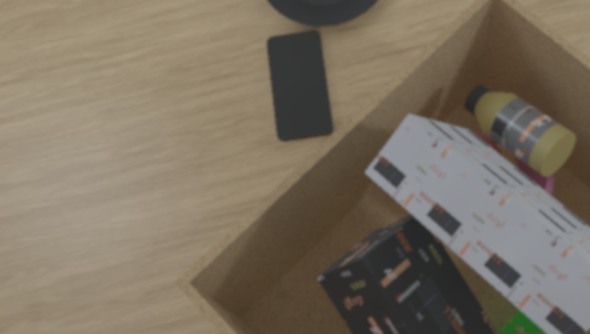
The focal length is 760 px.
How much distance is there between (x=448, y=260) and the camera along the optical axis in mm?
652

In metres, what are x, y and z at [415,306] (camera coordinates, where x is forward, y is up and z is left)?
(0.617, -0.114, -0.099)

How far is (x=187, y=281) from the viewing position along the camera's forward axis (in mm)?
650

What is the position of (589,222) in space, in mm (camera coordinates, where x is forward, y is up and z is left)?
(835, -63, -332)

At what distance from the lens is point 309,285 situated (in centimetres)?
85.4

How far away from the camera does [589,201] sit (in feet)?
2.766

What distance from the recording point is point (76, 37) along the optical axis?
3.288 feet

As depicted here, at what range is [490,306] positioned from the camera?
0.820 meters

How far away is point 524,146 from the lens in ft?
2.276

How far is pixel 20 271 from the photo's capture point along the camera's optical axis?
907 mm

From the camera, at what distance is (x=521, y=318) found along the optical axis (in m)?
0.776
